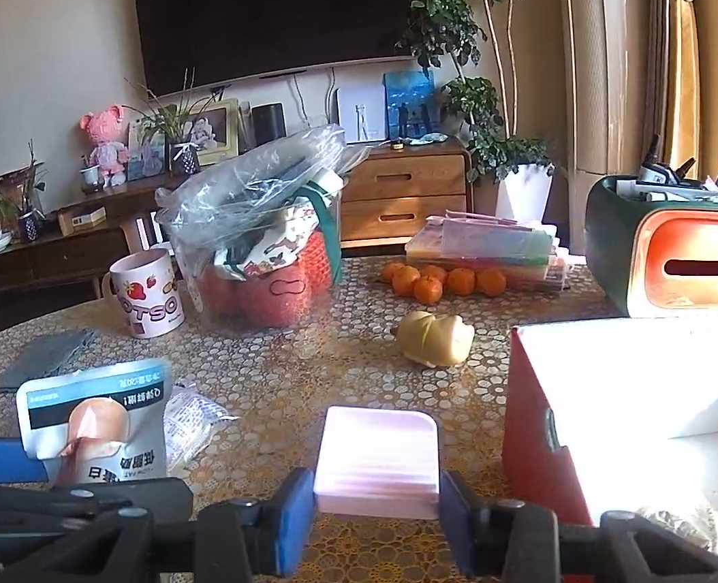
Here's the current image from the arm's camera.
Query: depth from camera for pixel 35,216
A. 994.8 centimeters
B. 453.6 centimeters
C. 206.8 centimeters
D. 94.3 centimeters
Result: C. 206.8 centimeters
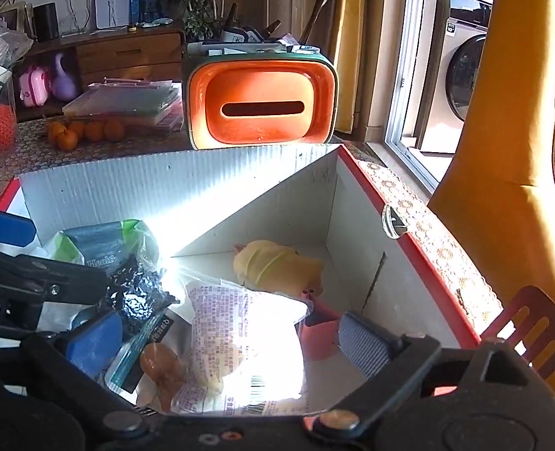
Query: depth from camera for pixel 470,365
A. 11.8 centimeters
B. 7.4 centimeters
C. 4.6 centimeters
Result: B. 7.4 centimeters
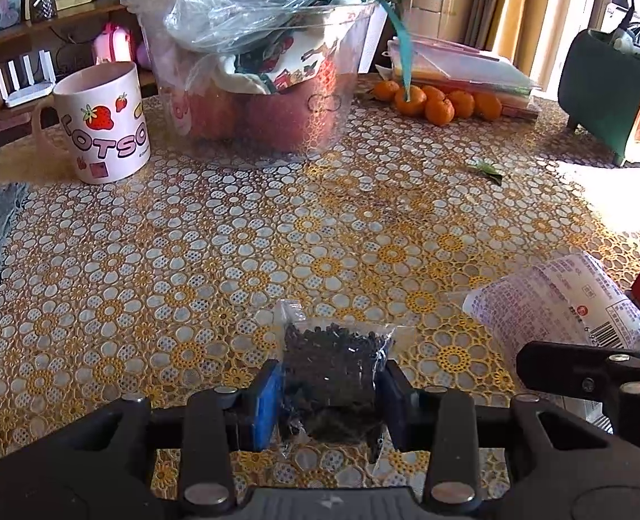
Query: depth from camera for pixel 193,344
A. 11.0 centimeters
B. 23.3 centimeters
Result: B. 23.3 centimeters
